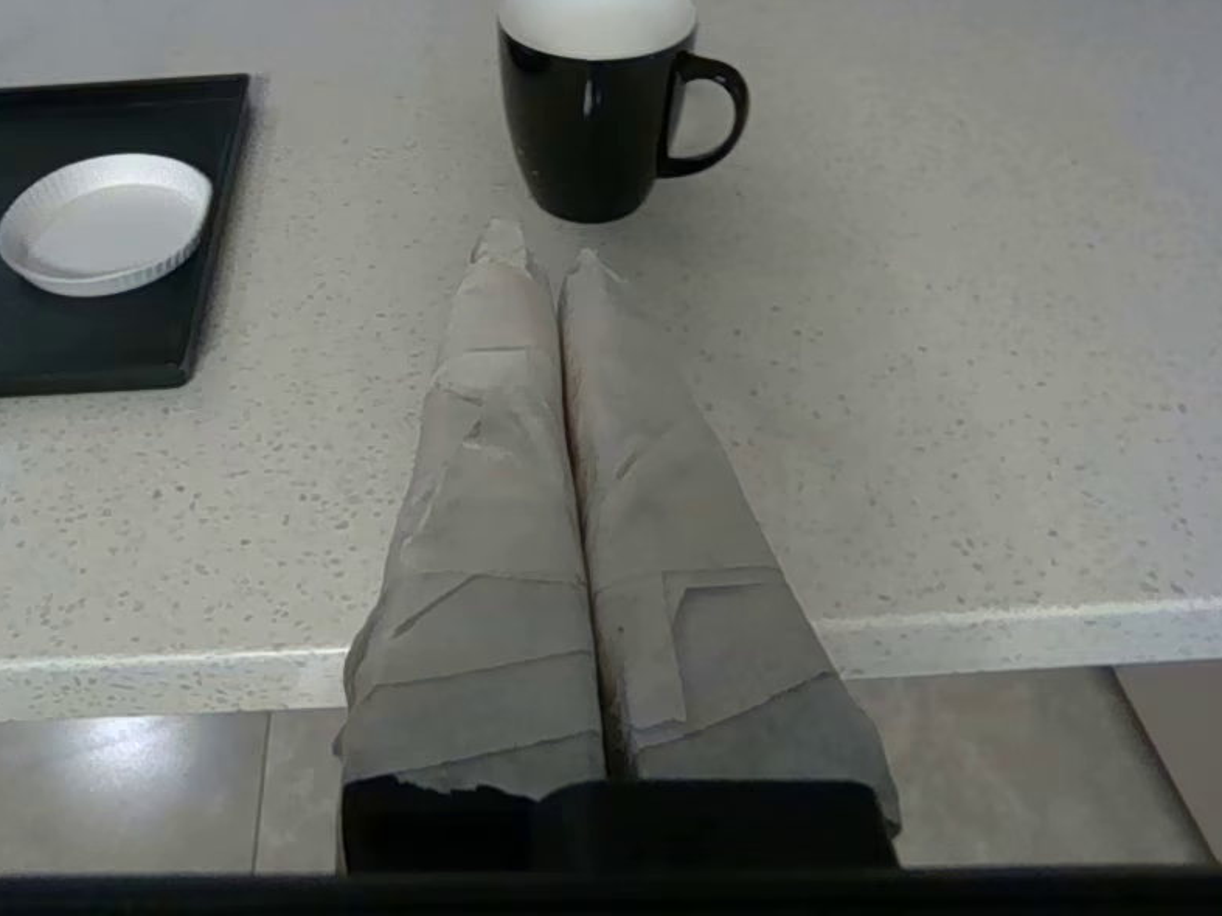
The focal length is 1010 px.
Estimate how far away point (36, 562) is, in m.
0.360
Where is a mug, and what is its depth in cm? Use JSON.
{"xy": [611, 95], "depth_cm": 42.6}
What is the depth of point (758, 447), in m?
0.387
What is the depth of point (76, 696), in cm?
34.4
